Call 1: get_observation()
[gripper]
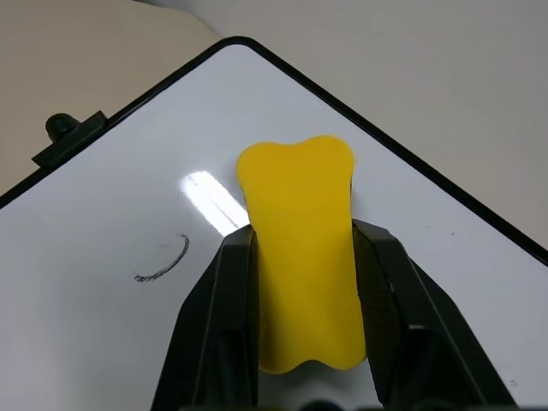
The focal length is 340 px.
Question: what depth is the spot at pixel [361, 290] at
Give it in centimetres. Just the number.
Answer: 8.7

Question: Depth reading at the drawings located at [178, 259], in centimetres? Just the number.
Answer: 11.7

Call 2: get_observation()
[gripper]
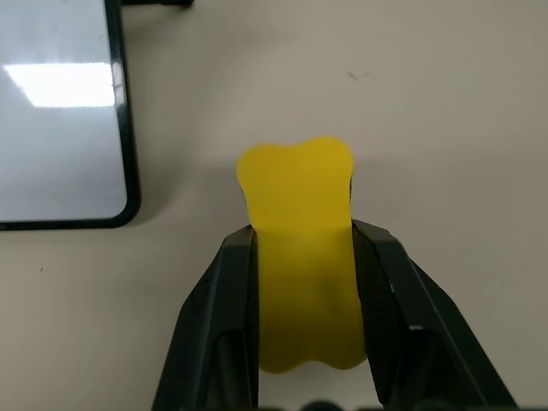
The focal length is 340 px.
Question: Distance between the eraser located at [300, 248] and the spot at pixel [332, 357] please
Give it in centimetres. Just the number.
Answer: 2.8

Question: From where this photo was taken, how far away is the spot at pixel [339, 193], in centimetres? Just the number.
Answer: 9.3

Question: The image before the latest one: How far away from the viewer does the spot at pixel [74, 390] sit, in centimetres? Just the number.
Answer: 10.2

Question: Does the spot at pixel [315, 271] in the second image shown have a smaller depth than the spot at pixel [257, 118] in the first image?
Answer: yes

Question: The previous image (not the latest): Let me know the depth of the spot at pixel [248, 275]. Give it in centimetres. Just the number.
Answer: 7.5

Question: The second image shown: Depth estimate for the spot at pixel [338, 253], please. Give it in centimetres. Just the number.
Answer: 8.9

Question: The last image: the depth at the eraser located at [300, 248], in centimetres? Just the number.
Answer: 8.9

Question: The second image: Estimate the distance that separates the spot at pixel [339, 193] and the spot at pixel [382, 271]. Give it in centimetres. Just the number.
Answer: 2.8

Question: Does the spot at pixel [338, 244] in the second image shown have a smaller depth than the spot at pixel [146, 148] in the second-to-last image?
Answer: yes

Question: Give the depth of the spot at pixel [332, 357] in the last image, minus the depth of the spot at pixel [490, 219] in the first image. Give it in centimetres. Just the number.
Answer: -3.1

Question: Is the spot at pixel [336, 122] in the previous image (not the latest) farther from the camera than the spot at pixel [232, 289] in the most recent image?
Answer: yes

